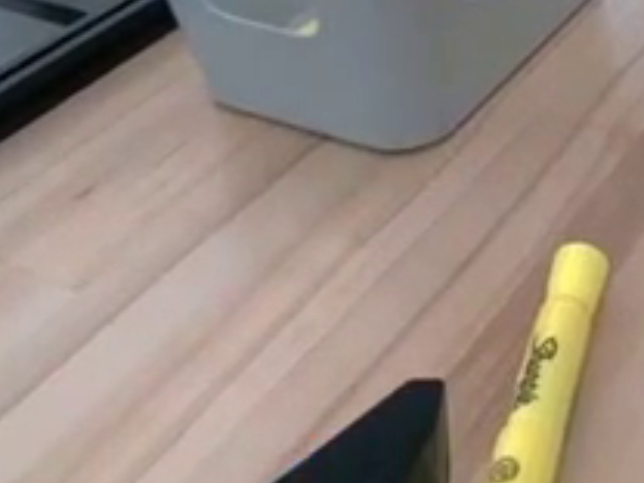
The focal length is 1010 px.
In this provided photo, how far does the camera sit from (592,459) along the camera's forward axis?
27.5 cm

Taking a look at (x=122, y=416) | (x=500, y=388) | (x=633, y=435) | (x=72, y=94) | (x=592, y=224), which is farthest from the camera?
(x=72, y=94)

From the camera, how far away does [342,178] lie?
0.402m

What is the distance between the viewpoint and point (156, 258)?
0.385m

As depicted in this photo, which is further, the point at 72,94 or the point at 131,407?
the point at 72,94

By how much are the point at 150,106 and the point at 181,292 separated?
133 millimetres

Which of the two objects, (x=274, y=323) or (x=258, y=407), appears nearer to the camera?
(x=258, y=407)

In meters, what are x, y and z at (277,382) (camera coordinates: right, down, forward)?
(-0.013, 0.045, 0.324)

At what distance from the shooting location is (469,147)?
404 mm

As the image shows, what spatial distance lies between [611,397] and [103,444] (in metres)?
0.153

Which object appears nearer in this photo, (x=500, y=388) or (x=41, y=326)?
(x=500, y=388)

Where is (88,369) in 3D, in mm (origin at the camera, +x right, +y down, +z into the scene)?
(-74, 42, 346)

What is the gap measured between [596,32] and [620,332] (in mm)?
197

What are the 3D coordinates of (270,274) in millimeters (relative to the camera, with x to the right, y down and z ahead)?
(-16, 12, 366)

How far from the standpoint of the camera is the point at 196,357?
1.113 ft

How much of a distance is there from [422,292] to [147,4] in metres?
0.246

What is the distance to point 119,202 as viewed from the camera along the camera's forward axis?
0.416 meters

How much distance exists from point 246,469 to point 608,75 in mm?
239

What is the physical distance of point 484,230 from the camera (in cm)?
36.2

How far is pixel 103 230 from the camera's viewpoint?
40.5 centimetres

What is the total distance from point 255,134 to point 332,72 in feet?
0.188

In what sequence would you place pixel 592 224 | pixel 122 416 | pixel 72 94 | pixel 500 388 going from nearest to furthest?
1. pixel 500 388
2. pixel 122 416
3. pixel 592 224
4. pixel 72 94

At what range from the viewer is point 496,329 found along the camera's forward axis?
0.322 meters
